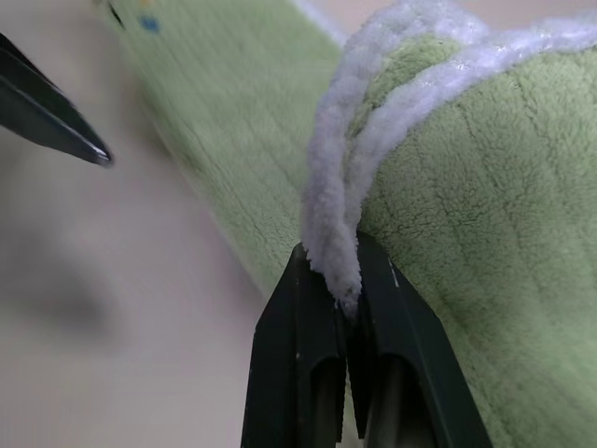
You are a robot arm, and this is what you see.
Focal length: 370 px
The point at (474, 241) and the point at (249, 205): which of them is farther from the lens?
point at (249, 205)
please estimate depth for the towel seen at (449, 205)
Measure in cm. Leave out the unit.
8.3
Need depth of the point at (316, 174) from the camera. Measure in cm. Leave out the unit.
7.2
